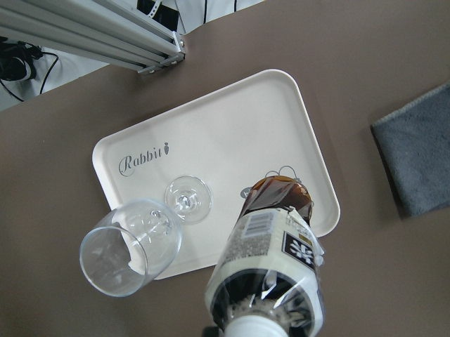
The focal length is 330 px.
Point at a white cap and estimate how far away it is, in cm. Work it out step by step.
Pixel: (249, 326)
Endpoints: (227, 326), (280, 326)
Size in the image = 280 - 227 = 53 px
Real size ≈ 2.3 cm
Distance from the camera = focal length × real size / size in the image = 330 × 2.3 / 53 = 14.3 cm
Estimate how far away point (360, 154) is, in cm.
40.6
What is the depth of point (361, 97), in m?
0.395
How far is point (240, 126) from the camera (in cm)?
43.1
